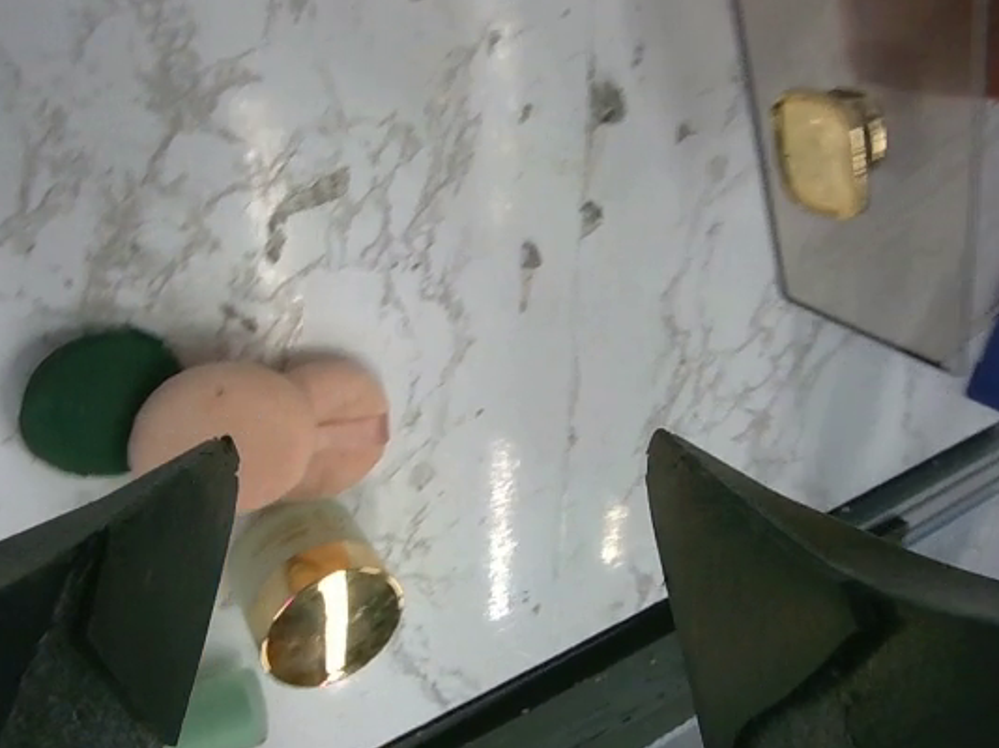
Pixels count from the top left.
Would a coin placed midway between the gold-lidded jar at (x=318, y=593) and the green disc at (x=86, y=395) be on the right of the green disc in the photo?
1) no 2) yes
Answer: 2
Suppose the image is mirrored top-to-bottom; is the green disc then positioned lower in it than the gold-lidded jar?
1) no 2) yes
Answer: 2
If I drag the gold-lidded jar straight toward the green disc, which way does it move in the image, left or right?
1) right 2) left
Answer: 2
